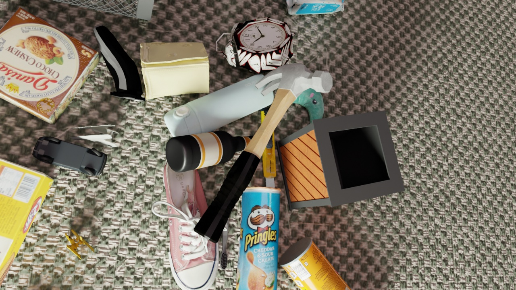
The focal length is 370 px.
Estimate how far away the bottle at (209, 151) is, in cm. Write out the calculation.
Opposite edges: (165, 150), (251, 138)
Actual span across the line of sight ≈ 15.5 cm
Apparent span = sqrt((251 - 165)^2 + (150 - 138)^2) = 87 px
Distance from the camera = focal length * actual span / apparent span = 370 * 15.5 / 87 = 65.9 cm
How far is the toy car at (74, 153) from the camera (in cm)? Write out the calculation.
Opposite edges: (35, 145), (104, 165)
Actual span across the line of sight ≈ 12.1 cm
Apparent span = sqrt((104 - 35)^2 + (165 - 145)^2) = 72 px
Distance from the camera = focal length * actual span / apparent span = 370 * 12.1 / 72 = 62.2 cm
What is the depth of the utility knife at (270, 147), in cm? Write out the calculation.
Opposite edges: (266, 108), (270, 187)
Actual span across the line of sight ≈ 15.8 cm
Apparent span = sqrt((270 - 266)^2 + (187 - 108)^2) = 79 px
Distance from the camera = focal length * actual span / apparent span = 370 * 15.8 / 79 = 74.0 cm
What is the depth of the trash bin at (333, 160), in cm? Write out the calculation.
Opposite edges: (282, 173), (395, 149)
Actual span across the line of sight ≈ 21.2 cm
Apparent span = sqrt((395 - 282)^2 + (173 - 149)^2) = 116 px
Distance from the camera = focal length * actual span / apparent span = 370 * 21.2 / 116 = 67.6 cm
